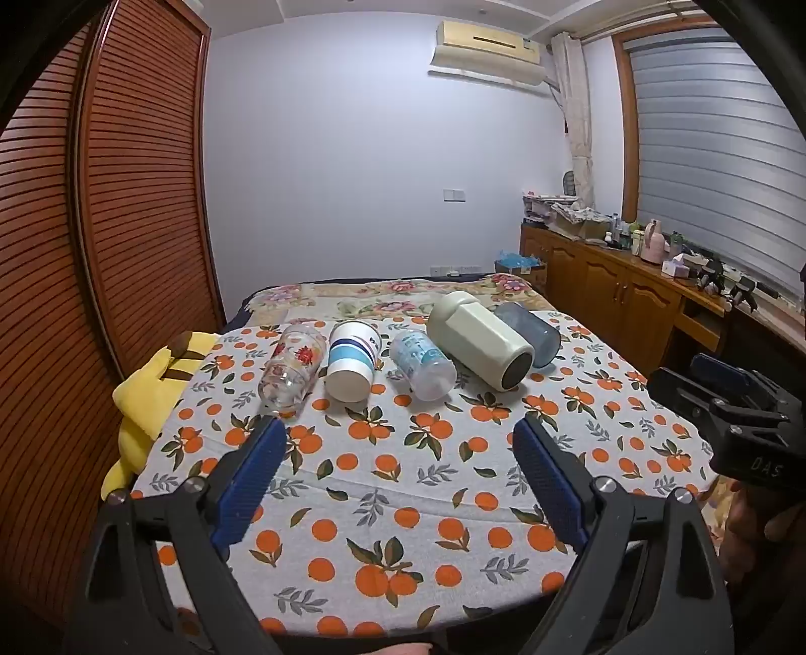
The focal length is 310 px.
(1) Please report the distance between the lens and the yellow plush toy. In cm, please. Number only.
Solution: 42.1
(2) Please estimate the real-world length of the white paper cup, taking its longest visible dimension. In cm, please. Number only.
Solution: 10.2
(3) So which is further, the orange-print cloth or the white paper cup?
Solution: white paper cup
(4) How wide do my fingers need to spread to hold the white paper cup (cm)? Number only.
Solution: 5.4
